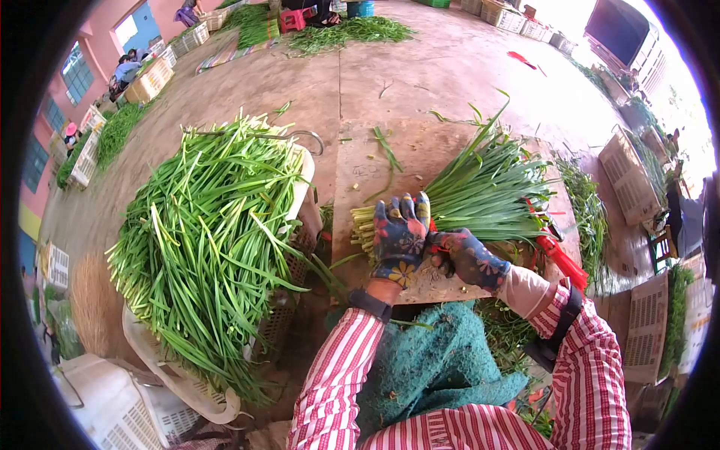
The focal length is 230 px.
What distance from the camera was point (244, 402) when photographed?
0.987 ft

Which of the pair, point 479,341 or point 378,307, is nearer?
point 378,307

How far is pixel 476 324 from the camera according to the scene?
0.37 meters

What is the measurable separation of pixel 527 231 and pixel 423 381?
0.34 meters

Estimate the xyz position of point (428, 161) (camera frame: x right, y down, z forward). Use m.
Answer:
(0.129, -0.147, 0.487)

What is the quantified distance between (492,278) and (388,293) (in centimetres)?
14.7

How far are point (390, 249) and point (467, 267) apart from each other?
4.60 inches

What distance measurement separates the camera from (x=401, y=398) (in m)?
0.30

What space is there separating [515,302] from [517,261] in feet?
0.65

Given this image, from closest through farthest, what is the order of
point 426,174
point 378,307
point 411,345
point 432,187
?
1. point 378,307
2. point 411,345
3. point 432,187
4. point 426,174

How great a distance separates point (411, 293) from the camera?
399mm

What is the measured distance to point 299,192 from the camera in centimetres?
45.7

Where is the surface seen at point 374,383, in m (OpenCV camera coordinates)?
(0.006, 0.245, 0.302)

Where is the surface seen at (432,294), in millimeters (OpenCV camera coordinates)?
(112, 122, 395)

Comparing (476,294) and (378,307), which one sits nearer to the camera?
(378,307)

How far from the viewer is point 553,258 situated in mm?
398

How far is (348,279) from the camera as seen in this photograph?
40.5cm

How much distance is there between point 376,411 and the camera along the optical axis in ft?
0.96

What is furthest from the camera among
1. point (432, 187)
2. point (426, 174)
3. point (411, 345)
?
point (426, 174)

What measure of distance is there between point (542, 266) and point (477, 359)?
0.25 m

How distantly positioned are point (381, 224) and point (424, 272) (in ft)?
0.44

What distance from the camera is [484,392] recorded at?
0.969ft
